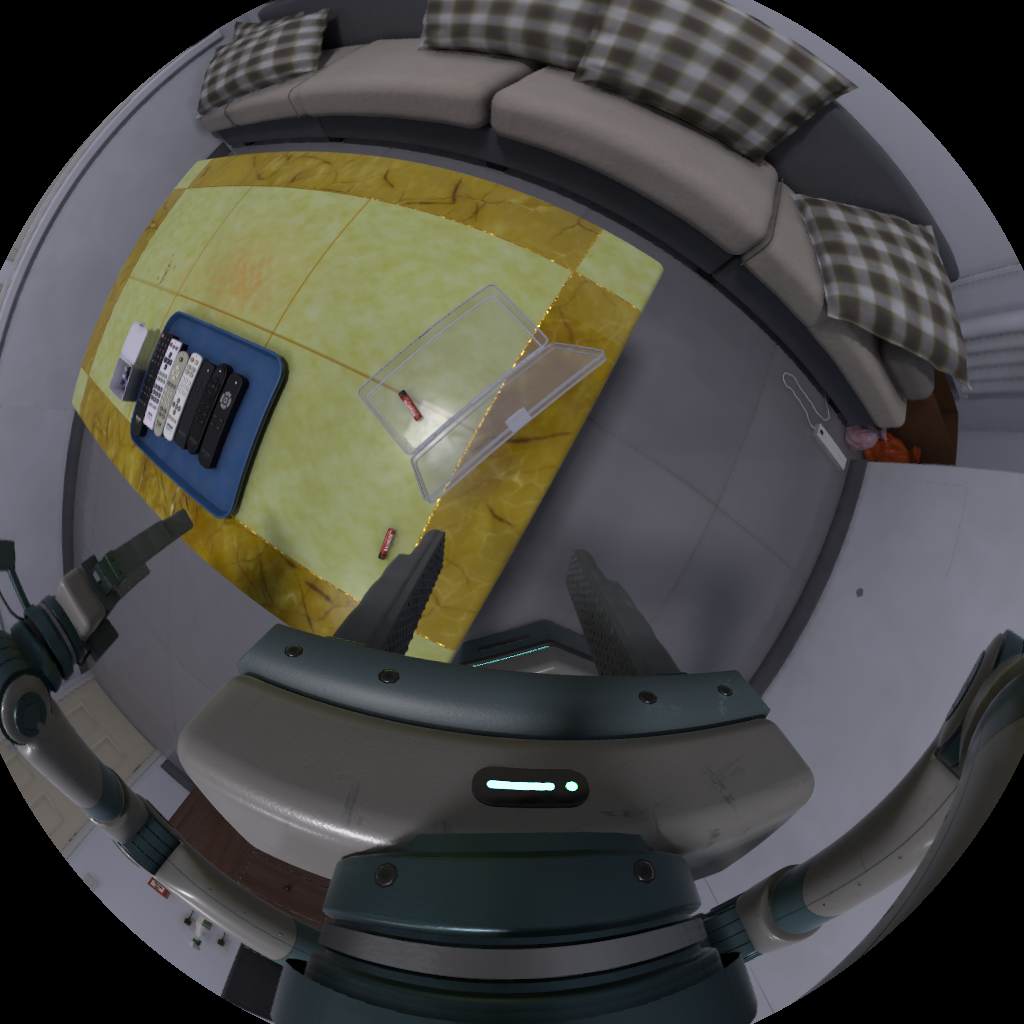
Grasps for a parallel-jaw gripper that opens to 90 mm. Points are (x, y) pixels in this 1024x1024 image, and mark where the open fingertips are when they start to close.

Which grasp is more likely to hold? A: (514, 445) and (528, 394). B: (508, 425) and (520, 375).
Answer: A

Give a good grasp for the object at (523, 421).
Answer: [[514, 403], [537, 430]]

